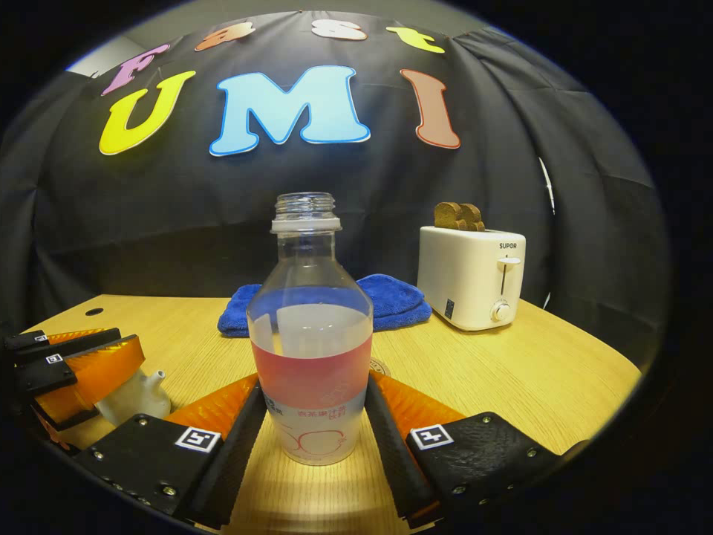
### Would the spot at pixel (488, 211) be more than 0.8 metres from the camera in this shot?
Nope.

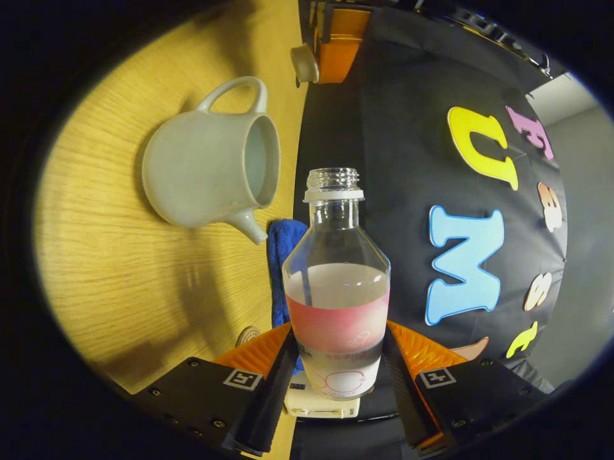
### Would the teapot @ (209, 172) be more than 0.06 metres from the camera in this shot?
Yep.

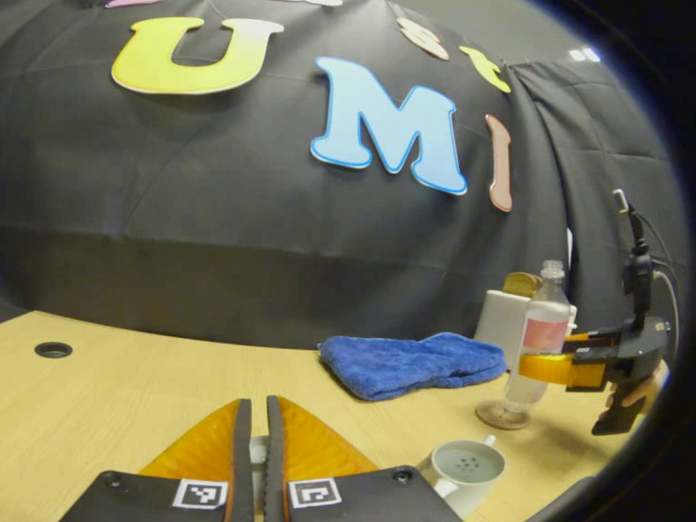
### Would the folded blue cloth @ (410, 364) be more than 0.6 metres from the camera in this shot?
Nope.

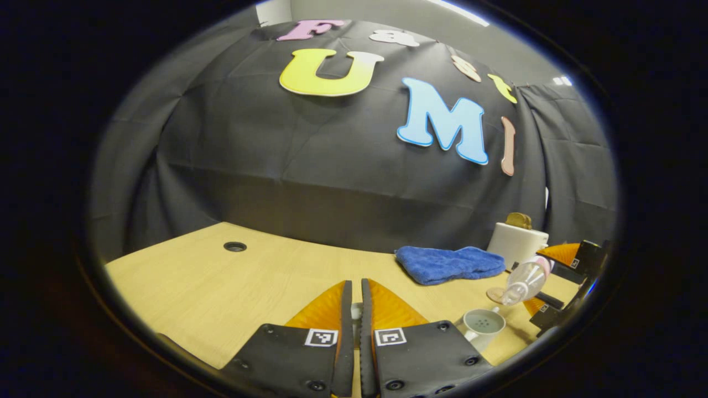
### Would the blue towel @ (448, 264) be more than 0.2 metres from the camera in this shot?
Yep.

